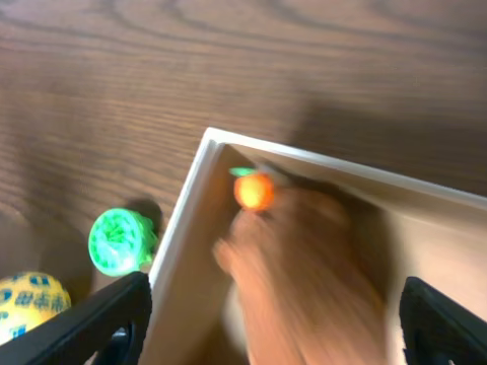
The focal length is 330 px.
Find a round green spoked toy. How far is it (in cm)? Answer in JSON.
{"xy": [122, 236], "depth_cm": 26.0}
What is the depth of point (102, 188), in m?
0.309
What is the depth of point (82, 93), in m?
0.344
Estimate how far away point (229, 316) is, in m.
0.245
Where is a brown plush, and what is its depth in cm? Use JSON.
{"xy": [310, 302], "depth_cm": 15.5}
